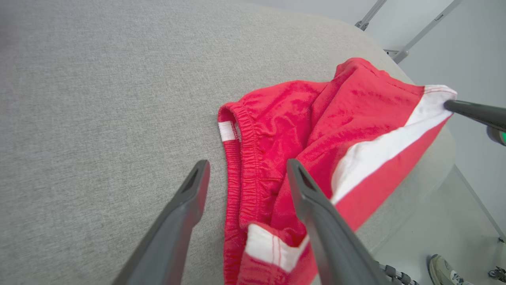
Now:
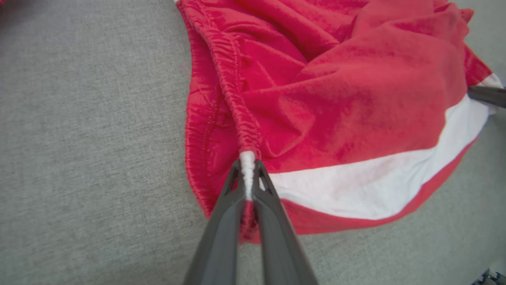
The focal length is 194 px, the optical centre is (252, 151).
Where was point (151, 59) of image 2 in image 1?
[82, 101]
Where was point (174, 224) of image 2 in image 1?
[88, 226]
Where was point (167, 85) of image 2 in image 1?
[94, 121]
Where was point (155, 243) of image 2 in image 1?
[71, 242]
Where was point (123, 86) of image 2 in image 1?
[56, 122]
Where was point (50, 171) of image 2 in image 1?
out of view
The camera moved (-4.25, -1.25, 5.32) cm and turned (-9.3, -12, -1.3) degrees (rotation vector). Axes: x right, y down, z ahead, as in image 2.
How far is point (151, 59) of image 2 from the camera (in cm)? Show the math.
Same point in image 1: (82, 101)
Lens distortion: too large to triangulate
Estimated depth ≈ 12.5 cm
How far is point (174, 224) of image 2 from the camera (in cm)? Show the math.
Same point in image 1: (88, 226)
Lens distortion: too large to triangulate
Estimated depth ≈ 10.4 cm
